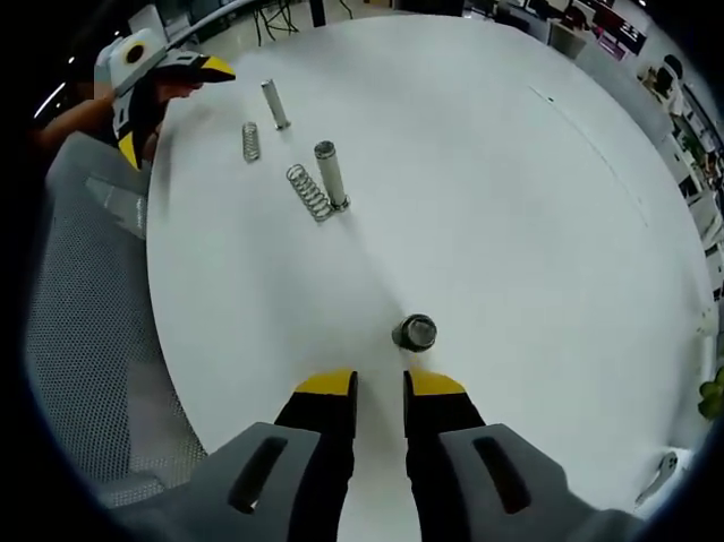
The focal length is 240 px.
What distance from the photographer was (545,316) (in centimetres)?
13.5

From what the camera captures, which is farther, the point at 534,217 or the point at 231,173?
the point at 231,173

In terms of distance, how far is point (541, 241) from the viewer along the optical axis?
0.152 meters

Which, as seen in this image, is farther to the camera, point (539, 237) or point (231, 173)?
point (231, 173)

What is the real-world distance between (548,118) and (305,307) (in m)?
0.380

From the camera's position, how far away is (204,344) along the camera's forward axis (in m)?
0.146

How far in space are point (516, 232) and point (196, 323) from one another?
0.256 m

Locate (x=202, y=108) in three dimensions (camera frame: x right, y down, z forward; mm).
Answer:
(-258, -256, 250)

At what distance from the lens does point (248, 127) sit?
0.200 meters

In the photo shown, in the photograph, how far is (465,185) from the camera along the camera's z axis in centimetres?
17.0

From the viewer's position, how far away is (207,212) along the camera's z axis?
0.590ft

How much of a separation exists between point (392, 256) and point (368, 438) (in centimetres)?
12.0

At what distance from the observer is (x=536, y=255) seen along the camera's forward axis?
5.88 inches

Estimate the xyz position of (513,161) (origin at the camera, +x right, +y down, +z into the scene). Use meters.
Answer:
(0.143, -0.104, 0.177)

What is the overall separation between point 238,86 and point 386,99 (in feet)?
0.820

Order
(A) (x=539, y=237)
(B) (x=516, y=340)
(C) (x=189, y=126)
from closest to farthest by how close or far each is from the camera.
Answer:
(B) (x=516, y=340), (A) (x=539, y=237), (C) (x=189, y=126)

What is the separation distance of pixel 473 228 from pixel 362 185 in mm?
89

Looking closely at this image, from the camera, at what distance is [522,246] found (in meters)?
0.152

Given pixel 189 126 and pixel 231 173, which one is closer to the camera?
pixel 231 173

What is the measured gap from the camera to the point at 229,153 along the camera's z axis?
7.91 inches

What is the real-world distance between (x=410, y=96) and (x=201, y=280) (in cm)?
27.4

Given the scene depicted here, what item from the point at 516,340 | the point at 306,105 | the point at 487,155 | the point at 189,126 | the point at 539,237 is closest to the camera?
the point at 516,340

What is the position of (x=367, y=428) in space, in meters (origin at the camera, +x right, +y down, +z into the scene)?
(0.002, 0.097, 0.125)
